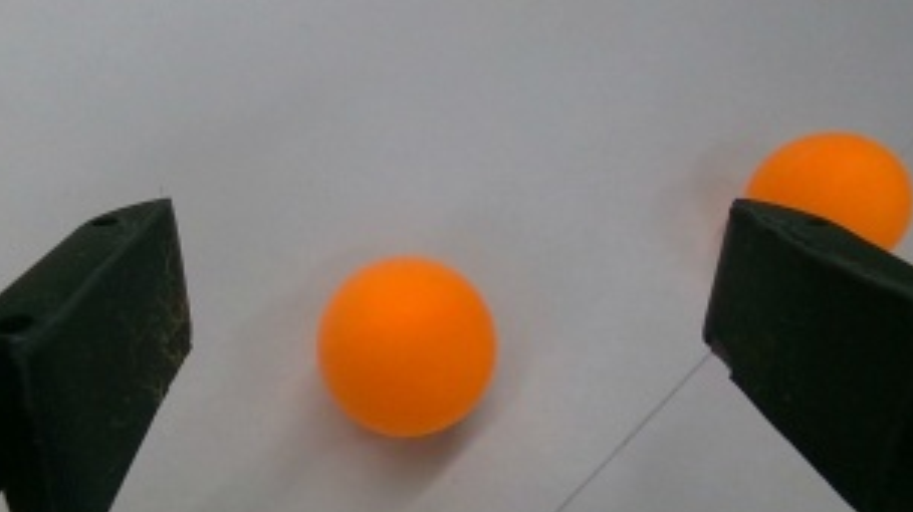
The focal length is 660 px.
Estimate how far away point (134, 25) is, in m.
0.206
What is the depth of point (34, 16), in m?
0.203
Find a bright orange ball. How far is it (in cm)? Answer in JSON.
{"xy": [408, 326], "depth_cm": 13.1}
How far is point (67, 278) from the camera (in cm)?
7.5
